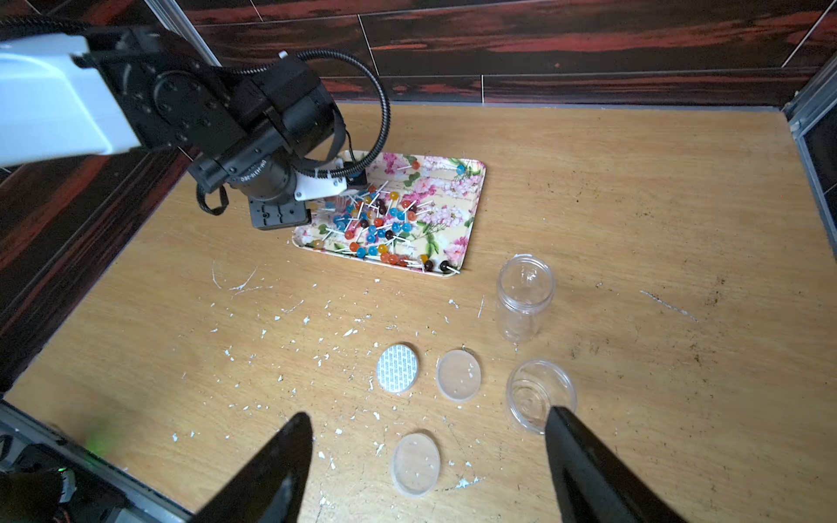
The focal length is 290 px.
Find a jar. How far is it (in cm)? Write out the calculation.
Location: (524, 280)
Opposite edges: (497, 288), (546, 308)
Apparent size = sqrt((546 - 497)^2 + (308 - 288)^2) = 53 px
Real size: about 4.8 cm
Depth = focal length * real size / apparent size = 290 * 4.8 / 53 = 26.3 cm
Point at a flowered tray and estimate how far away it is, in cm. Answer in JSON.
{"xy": [437, 182], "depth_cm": 50.4}
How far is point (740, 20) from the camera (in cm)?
39.2
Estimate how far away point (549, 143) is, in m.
0.499
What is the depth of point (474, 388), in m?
0.348
